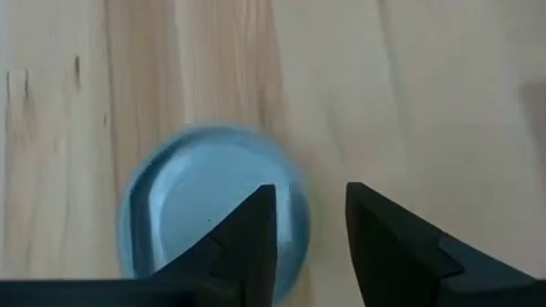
Prompt: How far is point <39, 258> from me, looking through this camera?
(A) 61 millimetres
(B) 168 millimetres
(C) 101 millimetres
Response: B

Prompt: What's the z-distance of point <400, 263> from the camera?
(A) 34 millimetres
(B) 72 millimetres
(C) 324 millimetres
(D) 152 millimetres
Response: B

Prompt: how far between point <294, 177> and point <154, 104>
(A) 68 millimetres
(B) 23 millimetres
(C) 39 millimetres
Response: A

Prompt: When you look at this picture and think about how far things are from the camera, which would you say is nearer, point <154, 104> or point <343, 291>?
(A) point <154, 104>
(B) point <343, 291>
Response: B

Prompt: Along the viewing direction, how far away is point <294, 177>?
(A) 43 millimetres
(B) 153 millimetres
(C) 81 millimetres
Response: B

Prompt: What depth does the camera see point <344, 58> at?
(A) 296 millimetres
(B) 156 millimetres
(C) 560 millimetres
Response: B

Prompt: Point <39, 258> from point <400, 263>, distance?
(A) 286 millimetres
(B) 157 millimetres
(C) 86 millimetres
(D) 47 millimetres
Response: B

Prompt: Can you estimate how far point <14, 253> is from point <343, 291>?
(A) 231 millimetres
(B) 139 millimetres
Response: B

